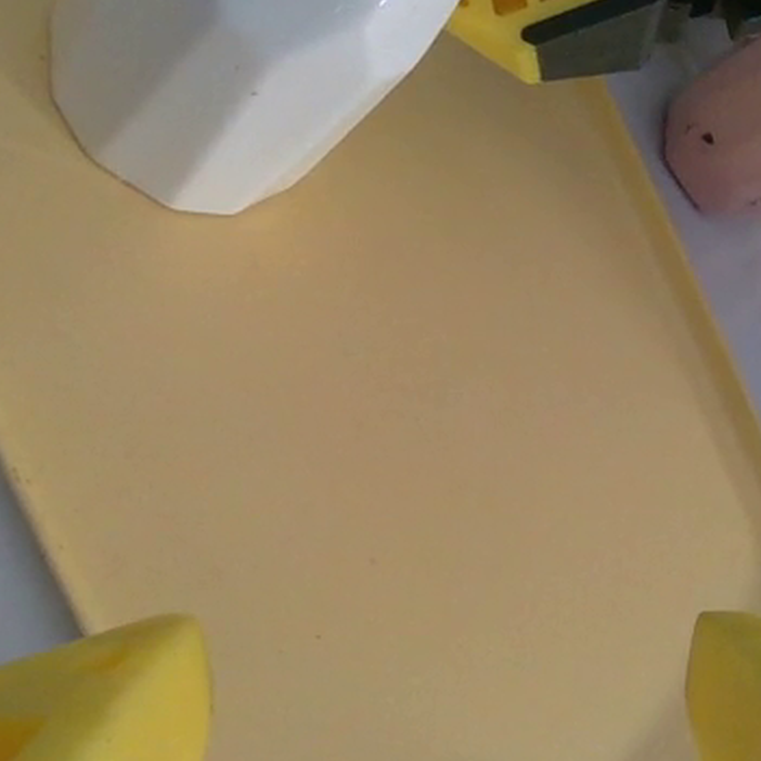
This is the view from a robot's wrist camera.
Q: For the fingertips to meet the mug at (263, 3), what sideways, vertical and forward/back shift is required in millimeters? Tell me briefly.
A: 39 millimeters left, 58 millimeters up and 125 millimeters forward to reach the mug at (263, 3).
